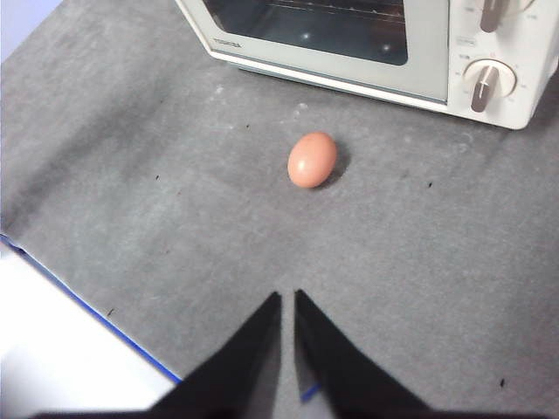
> The distance from the gripper fingertips to the egg at (x=311, y=161) is what?
Approx. 25.4cm
